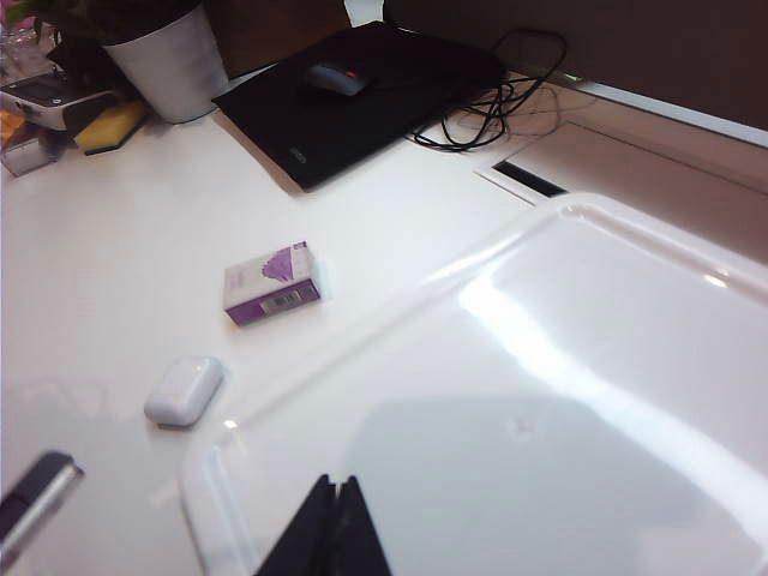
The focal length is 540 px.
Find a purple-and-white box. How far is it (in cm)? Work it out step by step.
Pixel: (268, 285)
Edges: (224, 300), (311, 269)
Apparent span = √((311 - 224)² + (300 - 269)²) = 92 px
Physical span ≈ 7.5 cm
Distance = focal length · physical span / apparent span = 540 · 7.5 / 92 = 44.0 cm
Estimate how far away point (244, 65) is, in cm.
90.4
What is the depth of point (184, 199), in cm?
66.3
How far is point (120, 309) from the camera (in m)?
0.530
